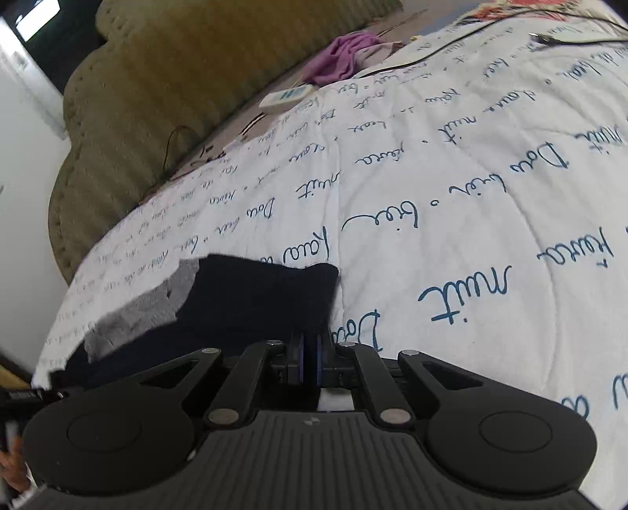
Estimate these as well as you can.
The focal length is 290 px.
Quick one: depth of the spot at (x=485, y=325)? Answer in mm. 105 mm
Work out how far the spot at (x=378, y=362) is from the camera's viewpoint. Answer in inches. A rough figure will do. 3 in
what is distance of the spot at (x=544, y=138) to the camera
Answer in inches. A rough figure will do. 5 in
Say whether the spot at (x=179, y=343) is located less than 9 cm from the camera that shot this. Nope
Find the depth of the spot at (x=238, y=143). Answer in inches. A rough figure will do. 24 in
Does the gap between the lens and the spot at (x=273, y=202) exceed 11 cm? Yep
